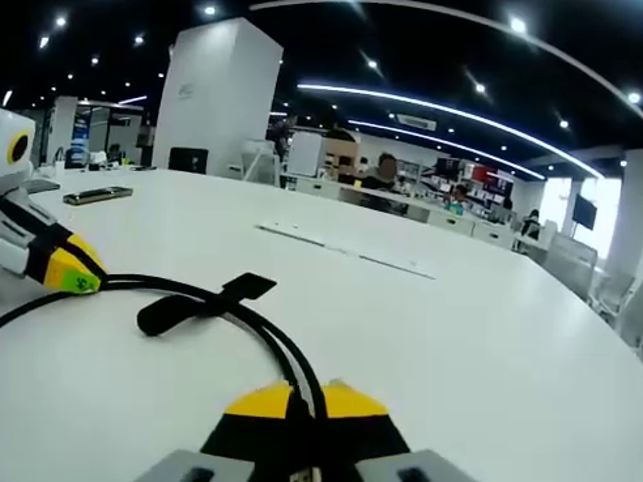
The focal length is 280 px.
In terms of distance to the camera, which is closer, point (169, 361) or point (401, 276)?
point (169, 361)

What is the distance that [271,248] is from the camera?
0.357m

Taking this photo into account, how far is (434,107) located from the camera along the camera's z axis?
176.99 inches

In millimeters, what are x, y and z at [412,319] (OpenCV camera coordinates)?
(87, 73, 243)

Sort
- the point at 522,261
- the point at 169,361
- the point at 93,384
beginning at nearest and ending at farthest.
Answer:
the point at 93,384
the point at 169,361
the point at 522,261

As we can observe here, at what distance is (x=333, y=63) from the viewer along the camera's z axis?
12.544 feet

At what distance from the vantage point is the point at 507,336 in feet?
0.770

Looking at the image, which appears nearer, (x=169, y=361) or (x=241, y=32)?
(x=169, y=361)

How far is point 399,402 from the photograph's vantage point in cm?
13.8

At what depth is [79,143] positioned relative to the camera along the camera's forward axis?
3.794 m

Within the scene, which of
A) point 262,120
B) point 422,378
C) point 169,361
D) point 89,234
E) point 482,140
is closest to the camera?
point 169,361

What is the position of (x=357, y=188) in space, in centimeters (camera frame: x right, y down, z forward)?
(30.9, -44.6, 230.7)

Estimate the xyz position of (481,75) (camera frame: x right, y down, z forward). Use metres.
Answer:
(2.344, -2.406, 2.929)

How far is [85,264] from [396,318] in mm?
277

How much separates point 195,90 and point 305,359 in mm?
3246

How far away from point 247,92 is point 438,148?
442.0cm

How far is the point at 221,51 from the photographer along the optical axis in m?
2.350

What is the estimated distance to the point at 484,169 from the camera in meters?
5.199

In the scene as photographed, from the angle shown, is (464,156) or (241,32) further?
(464,156)

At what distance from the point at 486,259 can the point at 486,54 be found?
135.98 inches

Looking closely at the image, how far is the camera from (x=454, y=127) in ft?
17.309

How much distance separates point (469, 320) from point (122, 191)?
67.9 cm

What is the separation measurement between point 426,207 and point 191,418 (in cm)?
229.0
